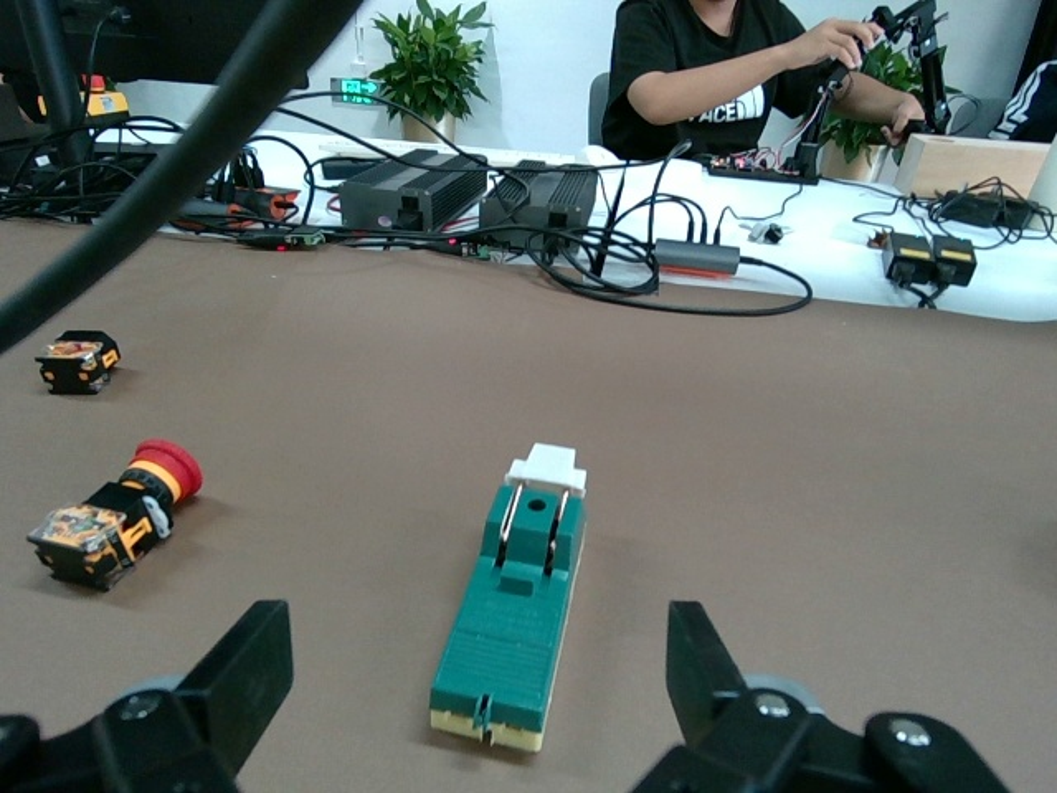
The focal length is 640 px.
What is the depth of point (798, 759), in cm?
9.5
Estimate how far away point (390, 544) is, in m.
0.336
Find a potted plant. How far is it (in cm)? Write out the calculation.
Position in the image: (426, 78)
Opposite edges: (380, 69), (478, 71)
Span in the image = √((478 − 380)² + (71 − 69)²) = 98 px
True span ≈ 51.1 cm
Depth = focal length × true span ÷ span in the image = 640 × 51.1 ÷ 98 = 333.7 cm
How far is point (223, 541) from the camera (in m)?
0.332
